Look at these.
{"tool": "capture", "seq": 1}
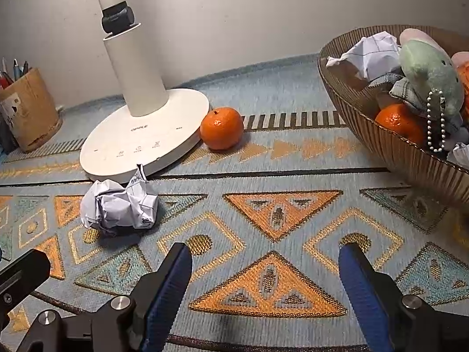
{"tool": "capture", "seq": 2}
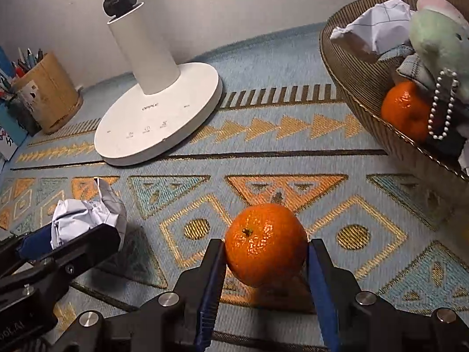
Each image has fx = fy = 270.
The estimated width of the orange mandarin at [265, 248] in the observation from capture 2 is 4 cm.
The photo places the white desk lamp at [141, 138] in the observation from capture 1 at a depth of 25 cm.
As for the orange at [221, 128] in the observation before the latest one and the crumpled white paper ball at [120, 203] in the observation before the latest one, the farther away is the orange.
